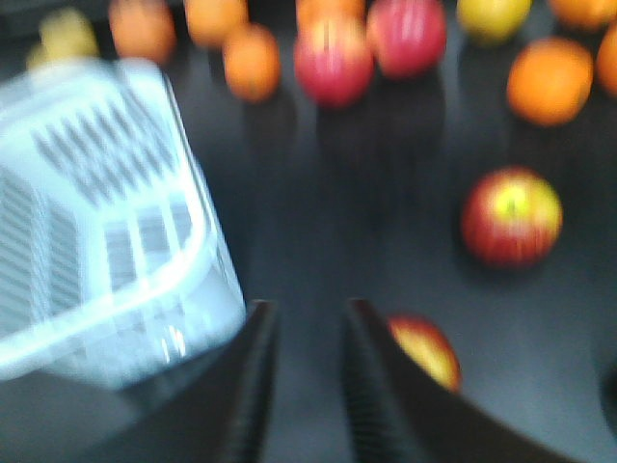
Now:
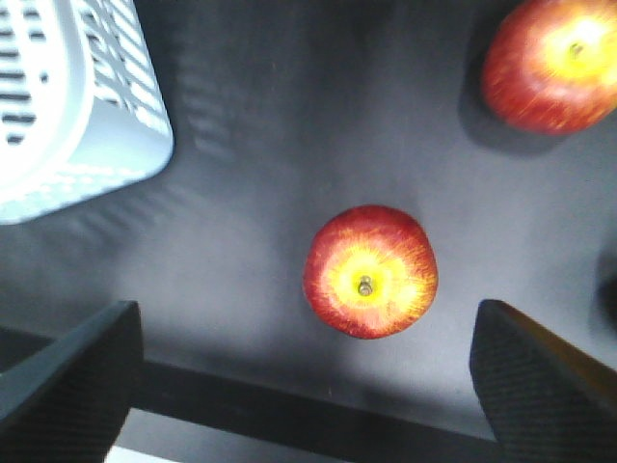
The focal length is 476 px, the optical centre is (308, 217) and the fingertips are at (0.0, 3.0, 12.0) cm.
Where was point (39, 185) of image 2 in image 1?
[174, 304]
